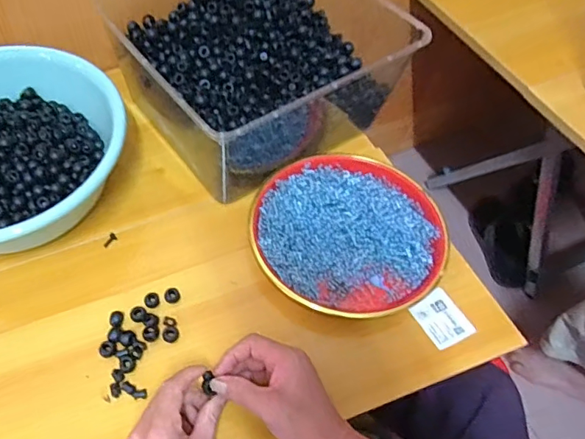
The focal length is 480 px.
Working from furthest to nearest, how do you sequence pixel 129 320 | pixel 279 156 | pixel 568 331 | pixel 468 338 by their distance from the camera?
pixel 568 331, pixel 279 156, pixel 468 338, pixel 129 320

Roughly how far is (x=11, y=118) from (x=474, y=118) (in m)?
0.851

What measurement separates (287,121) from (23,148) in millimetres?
313

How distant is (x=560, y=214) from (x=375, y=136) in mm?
467

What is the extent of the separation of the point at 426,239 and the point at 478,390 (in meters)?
0.201

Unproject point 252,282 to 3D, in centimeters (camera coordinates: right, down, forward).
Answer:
(-4.8, 7.2, 53.1)

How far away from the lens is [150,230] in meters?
0.581

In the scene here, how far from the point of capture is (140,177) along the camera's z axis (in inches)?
23.68

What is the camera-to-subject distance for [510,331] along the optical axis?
0.545 m

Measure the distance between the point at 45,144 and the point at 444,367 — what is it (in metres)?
0.510

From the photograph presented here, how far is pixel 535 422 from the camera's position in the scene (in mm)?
943

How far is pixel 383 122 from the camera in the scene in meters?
1.202

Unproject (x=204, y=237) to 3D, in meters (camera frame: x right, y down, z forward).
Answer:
(-0.111, 0.023, 0.580)

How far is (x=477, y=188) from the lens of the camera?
1258 mm

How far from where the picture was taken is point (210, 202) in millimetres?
589

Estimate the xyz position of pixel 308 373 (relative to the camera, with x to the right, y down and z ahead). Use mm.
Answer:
(12, 136, 415)

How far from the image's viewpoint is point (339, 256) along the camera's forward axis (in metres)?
0.549

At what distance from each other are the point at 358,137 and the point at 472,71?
42.3cm

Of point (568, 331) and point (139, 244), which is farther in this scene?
point (568, 331)

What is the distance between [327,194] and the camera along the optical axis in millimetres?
569

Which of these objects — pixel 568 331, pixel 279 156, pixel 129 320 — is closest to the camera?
pixel 129 320

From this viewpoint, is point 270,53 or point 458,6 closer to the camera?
point 270,53

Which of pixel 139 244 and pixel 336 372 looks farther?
pixel 139 244
